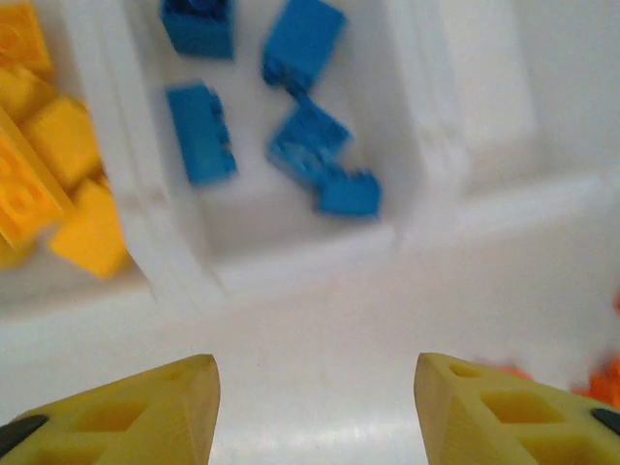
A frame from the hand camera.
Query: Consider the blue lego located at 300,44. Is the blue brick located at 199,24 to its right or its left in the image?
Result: Left.
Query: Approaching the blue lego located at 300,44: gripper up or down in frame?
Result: Up.
